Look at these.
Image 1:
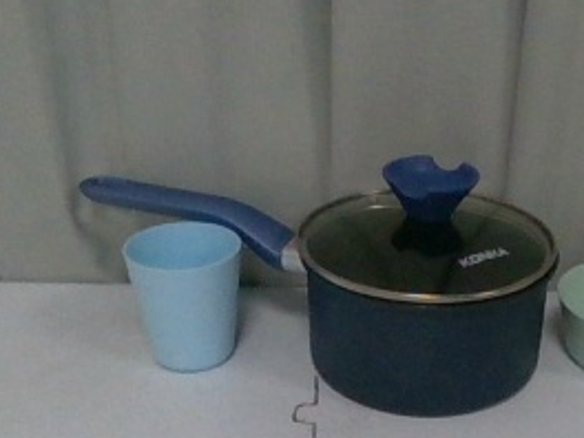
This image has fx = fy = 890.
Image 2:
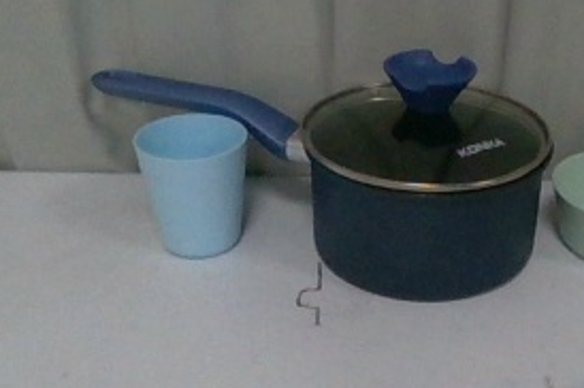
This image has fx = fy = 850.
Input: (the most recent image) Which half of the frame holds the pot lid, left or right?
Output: right
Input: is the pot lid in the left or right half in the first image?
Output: right
